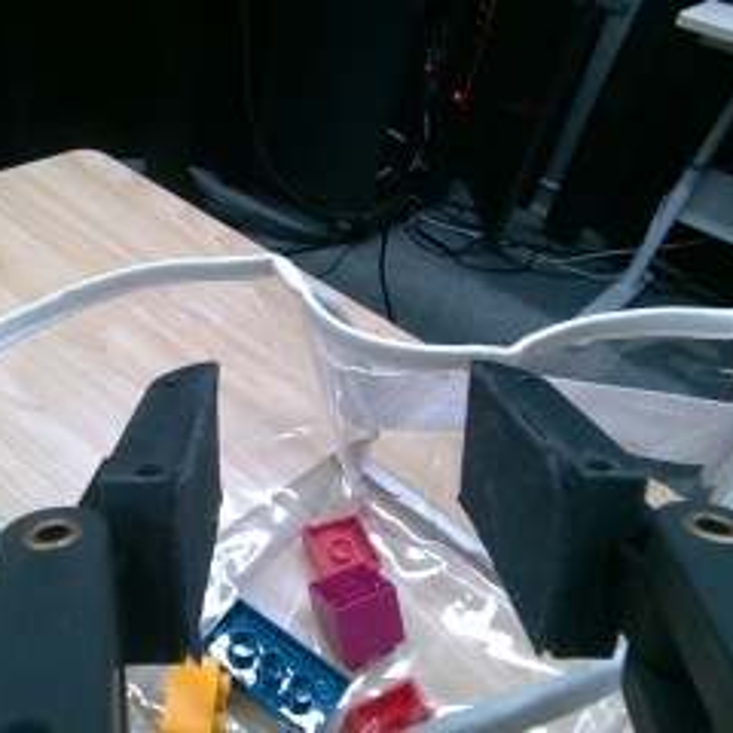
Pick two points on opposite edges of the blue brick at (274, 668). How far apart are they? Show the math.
Real span ≈ 3.0 cm
Edges: (253, 697), (295, 641)
Apparent span = √((295 - 253)² + (697 - 641)²) = 70 px
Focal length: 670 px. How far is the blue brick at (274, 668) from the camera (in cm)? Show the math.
Depth = focal length × real span / apparent span = 670 × 3.0 / 70 = 28.7 cm
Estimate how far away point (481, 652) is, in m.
0.32
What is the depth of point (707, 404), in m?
0.23
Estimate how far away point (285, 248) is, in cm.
174.7
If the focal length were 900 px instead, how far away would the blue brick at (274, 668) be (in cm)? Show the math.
Depth = focal length × real span / apparent span = 900 × 3.0 / 70 = 38.6 cm
